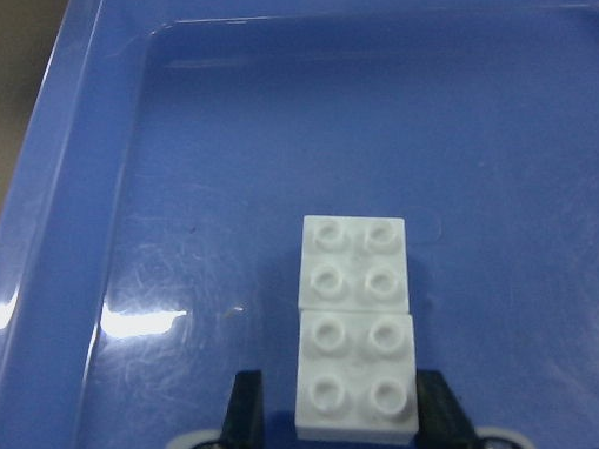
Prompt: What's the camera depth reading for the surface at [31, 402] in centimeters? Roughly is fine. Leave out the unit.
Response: 15

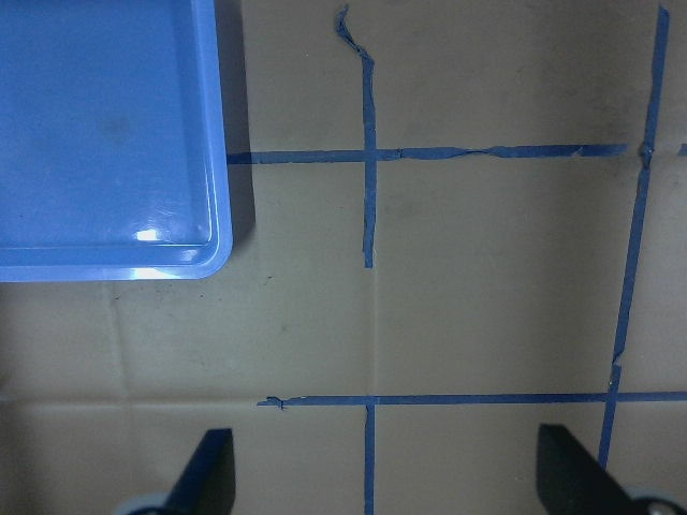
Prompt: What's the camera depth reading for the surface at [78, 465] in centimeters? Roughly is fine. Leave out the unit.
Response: 52

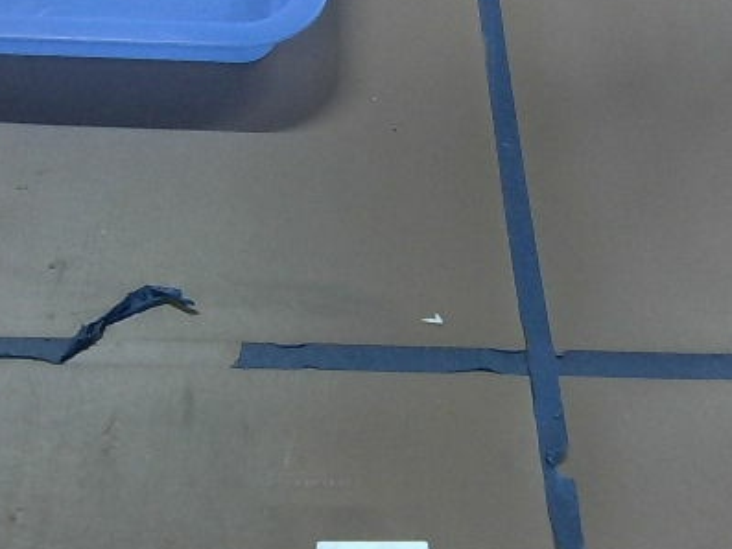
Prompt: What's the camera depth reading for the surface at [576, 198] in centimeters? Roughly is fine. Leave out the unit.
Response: 34

